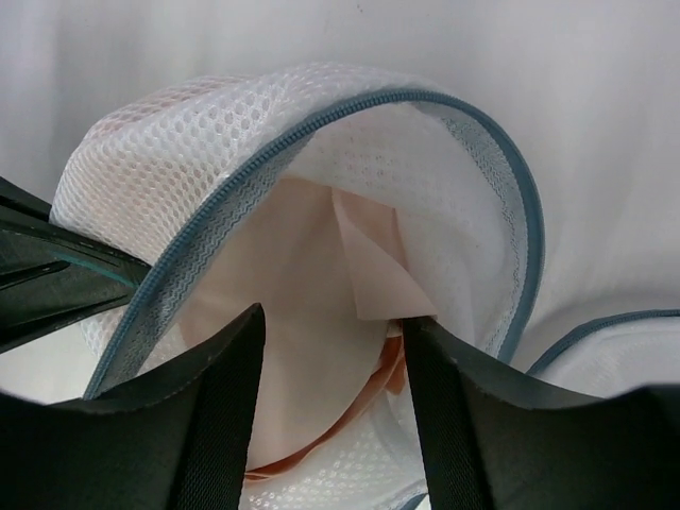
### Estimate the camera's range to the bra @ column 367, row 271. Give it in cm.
13.1 centimetres

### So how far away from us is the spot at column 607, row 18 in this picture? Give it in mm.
165 millimetres

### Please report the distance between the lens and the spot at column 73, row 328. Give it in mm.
241 millimetres

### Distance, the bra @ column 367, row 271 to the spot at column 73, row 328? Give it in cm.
20.0 centimetres

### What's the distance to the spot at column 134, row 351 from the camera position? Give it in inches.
4.3 inches

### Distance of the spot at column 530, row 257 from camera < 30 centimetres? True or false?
True

